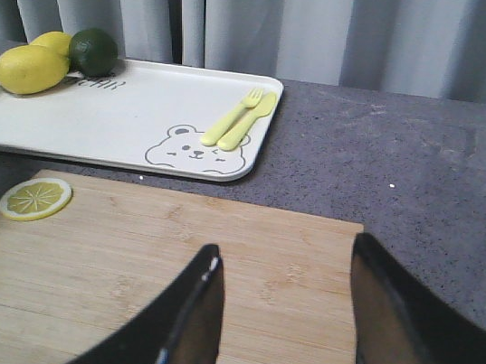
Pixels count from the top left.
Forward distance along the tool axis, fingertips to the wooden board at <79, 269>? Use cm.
Approximately 19.4 centimetres.
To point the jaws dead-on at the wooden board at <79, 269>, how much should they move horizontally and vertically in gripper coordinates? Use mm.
Left by 162 millimetres; down by 138 millimetres.
